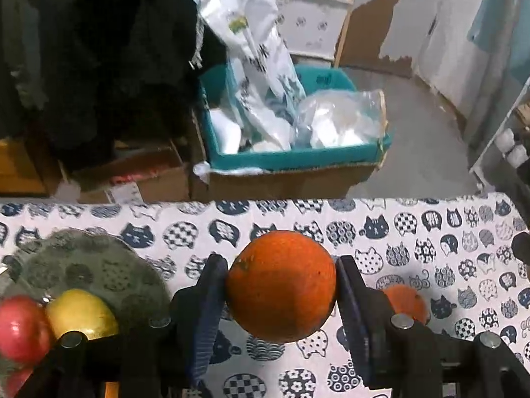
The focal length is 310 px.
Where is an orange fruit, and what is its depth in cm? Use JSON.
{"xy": [281, 279], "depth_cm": 10.2}
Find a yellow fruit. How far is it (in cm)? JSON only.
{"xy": [76, 309], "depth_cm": 21.0}
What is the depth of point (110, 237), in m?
0.299
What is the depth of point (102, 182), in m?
0.689
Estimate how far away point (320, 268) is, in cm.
10.7
